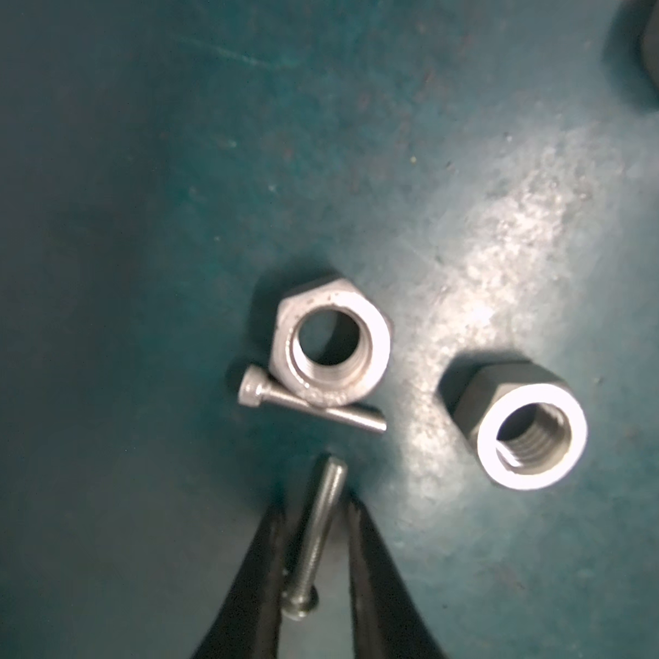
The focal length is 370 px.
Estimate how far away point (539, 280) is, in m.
0.08
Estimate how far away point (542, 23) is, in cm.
7.2
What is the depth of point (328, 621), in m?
0.10
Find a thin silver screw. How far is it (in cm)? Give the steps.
Pixel: (313, 548)
Endpoints: (292, 619), (340, 459)
Span in the image = √((340 - 292)² + (619 - 459)²) = 167 px
Physical span ≈ 4.3 cm
Depth = focal length · physical span / span in the image = 370 · 4.3 / 167 = 9.5 cm
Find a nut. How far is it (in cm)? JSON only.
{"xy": [331, 337], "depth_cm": 8.4}
